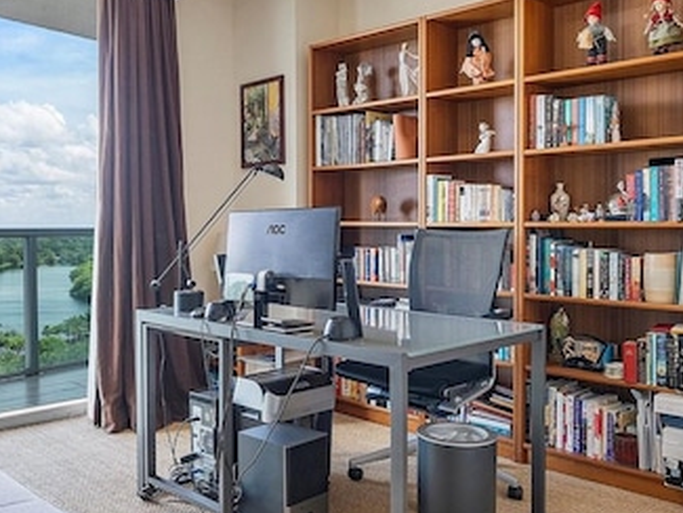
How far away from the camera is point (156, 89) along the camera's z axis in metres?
3.83

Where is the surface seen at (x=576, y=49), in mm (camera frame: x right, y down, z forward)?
(1042, -934, 3382)

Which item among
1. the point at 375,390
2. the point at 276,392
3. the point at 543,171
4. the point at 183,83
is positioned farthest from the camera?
the point at 183,83

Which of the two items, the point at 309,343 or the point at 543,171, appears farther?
the point at 543,171

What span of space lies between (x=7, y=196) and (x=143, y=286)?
85 cm

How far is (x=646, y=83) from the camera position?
126 inches

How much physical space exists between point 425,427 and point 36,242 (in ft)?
8.07

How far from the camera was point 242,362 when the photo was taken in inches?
156

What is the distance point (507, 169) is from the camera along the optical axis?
143 inches

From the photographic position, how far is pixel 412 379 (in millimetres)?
2830

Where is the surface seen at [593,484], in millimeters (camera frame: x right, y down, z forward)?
(1007, 928, 3063)

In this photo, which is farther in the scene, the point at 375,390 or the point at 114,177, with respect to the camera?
the point at 114,177

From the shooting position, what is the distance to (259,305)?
2.29 metres

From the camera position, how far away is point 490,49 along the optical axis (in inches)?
145

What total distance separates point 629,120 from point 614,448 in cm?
138

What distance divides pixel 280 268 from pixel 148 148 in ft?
5.91

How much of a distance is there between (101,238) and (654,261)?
8.43ft

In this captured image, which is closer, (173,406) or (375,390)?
(375,390)

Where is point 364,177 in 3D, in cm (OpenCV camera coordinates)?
(12, -46, 418)

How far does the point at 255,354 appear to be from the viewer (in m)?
4.04

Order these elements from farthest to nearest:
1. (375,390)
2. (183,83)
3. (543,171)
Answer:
(183,83) > (543,171) > (375,390)

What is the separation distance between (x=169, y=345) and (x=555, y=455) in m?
2.00

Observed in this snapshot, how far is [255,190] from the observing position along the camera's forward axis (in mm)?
4248
